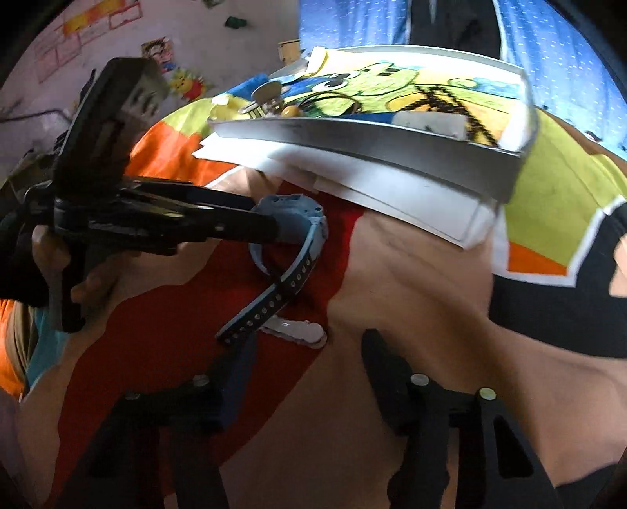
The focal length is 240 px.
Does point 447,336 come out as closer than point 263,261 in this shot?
Yes

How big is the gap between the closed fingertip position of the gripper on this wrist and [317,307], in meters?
0.02

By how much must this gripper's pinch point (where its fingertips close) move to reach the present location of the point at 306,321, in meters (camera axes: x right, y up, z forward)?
(-0.003, 0.009, 0.005)

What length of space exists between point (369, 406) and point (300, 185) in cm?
17.3

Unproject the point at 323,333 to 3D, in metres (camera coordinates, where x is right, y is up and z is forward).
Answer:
(0.008, -0.032, 0.127)

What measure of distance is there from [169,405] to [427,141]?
16.1 centimetres

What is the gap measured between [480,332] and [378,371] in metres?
0.06

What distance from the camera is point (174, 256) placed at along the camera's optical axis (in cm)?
18.6

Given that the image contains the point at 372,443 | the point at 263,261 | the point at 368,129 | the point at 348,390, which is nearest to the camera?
the point at 372,443

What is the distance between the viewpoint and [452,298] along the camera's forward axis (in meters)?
0.11

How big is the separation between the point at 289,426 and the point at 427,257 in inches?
4.75

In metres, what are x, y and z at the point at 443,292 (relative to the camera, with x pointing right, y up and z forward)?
(0.074, -0.011, 0.117)

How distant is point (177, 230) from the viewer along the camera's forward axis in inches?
3.79

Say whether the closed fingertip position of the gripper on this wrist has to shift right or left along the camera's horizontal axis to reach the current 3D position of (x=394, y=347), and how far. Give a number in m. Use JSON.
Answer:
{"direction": "right", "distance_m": 0.040}

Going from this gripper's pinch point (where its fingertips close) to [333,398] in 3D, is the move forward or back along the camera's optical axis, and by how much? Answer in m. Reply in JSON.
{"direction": "back", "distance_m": 0.028}

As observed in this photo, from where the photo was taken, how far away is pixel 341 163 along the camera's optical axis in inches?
6.51

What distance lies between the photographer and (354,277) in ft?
0.47

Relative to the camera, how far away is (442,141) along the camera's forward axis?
0.09 m

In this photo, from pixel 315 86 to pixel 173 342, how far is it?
34.8 centimetres

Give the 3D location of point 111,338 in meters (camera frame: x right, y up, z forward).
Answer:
(-0.129, -0.043, 0.114)

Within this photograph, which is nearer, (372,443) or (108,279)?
(372,443)

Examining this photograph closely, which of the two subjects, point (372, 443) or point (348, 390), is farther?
point (348, 390)

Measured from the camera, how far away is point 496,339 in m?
0.09

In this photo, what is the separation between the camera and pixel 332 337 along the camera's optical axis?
0.417 feet

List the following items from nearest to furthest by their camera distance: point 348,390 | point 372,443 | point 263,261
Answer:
point 372,443, point 348,390, point 263,261

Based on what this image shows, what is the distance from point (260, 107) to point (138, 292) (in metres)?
0.21

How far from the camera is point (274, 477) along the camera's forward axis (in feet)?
0.24
